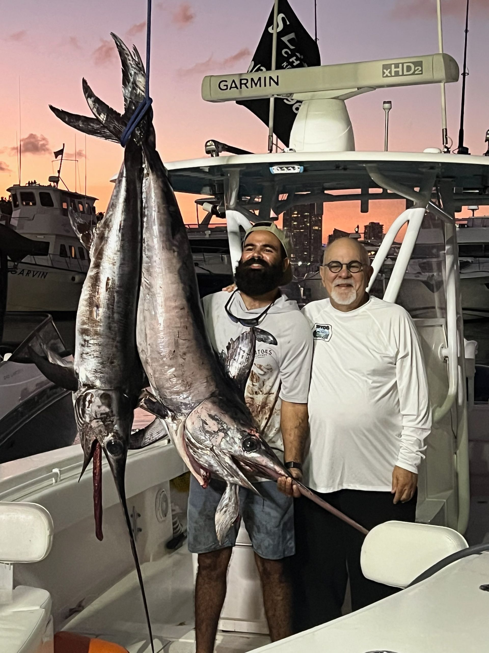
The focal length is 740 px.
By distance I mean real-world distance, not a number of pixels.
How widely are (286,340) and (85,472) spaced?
0.83 m

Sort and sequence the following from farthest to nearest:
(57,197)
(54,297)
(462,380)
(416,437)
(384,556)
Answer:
(57,197), (54,297), (462,380), (416,437), (384,556)

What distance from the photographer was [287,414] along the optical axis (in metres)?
2.08

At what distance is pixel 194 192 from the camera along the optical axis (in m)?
2.45

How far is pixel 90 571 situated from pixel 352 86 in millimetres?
1957

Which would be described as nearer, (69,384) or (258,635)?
(69,384)

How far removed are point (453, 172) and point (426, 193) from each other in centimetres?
11

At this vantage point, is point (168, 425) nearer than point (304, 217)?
Yes

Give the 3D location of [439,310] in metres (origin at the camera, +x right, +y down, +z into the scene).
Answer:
(0.65, -0.05, 2.48)

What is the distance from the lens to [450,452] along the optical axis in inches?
101

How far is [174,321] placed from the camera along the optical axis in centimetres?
153

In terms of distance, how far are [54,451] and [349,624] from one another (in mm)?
1847

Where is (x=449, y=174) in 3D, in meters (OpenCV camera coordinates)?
(0.65, -0.48, 2.34)

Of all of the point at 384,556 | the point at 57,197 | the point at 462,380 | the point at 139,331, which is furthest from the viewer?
the point at 57,197

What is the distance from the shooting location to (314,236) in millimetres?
2299

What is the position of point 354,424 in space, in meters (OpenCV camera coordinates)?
(0.32, 0.28, 2.15)

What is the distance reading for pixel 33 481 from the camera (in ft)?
7.23

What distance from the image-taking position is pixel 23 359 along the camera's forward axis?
5.25 feet

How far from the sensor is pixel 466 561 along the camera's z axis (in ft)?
4.09

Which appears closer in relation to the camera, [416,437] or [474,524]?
[416,437]

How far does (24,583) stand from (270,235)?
1279mm

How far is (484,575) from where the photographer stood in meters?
1.19

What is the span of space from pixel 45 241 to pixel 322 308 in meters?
8.64
